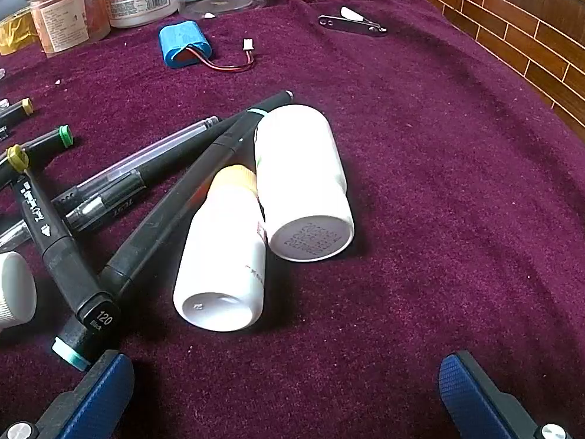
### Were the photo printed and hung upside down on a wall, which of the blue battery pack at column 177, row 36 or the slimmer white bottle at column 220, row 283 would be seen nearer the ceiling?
the slimmer white bottle

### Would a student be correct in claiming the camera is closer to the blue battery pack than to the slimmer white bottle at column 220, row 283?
no

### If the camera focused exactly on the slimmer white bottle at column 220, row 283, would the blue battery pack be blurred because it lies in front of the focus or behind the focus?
behind the focus

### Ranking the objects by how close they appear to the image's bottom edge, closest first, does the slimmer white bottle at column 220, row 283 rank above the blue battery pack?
yes

